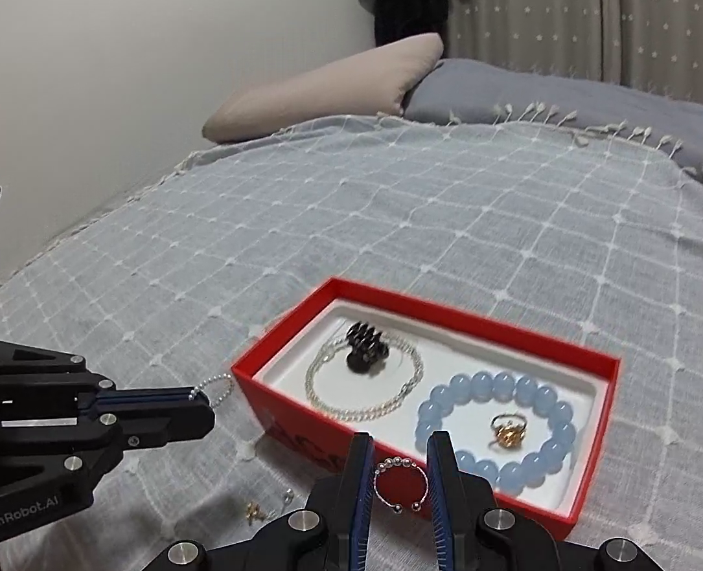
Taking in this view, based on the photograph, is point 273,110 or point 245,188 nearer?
point 245,188

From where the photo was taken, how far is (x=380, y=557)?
154 mm

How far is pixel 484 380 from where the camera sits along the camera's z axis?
18.1 cm

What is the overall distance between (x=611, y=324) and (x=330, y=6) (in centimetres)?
219.9

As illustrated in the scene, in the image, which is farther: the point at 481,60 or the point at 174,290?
the point at 481,60

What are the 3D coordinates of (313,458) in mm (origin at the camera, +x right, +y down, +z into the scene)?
(-23, 93, 204)

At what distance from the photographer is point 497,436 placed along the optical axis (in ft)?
0.524

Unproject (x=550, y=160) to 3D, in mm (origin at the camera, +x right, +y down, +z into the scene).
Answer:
(306, -209, 559)

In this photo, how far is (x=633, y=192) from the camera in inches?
17.54

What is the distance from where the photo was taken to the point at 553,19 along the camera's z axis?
5.358 feet

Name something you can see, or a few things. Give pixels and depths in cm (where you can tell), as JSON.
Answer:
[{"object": "beaded open ring", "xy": [399, 484]}, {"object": "red box", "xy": [284, 405], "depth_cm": 18.1}, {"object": "pearl bracelet", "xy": [365, 386]}]

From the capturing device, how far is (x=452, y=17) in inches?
79.39

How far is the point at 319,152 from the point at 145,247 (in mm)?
368

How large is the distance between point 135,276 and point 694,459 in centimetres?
57.5

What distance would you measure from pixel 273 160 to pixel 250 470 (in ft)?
2.102

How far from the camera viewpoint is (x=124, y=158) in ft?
4.130

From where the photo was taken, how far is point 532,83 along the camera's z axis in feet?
2.701

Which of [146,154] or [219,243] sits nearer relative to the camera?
[219,243]
